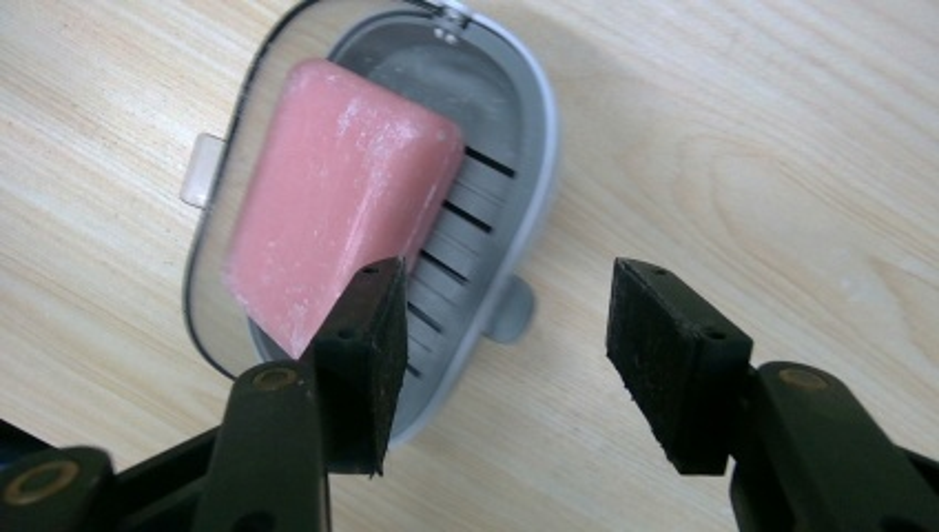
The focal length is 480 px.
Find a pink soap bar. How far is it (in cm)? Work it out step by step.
Position in the image: (359, 160)
Opposite edges: (272, 336), (388, 91)
Apparent span = sqrt((388 - 272)^2 + (336 - 91)^2) = 271 px
Real span ≈ 9.2 cm
Distance from the camera = focal length * real span / apparent span = 480 * 9.2 / 271 = 16.3 cm
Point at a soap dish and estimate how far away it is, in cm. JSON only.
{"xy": [428, 49], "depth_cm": 16.6}
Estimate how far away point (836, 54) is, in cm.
16.1
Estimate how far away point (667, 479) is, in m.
0.204
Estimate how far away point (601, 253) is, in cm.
18.3
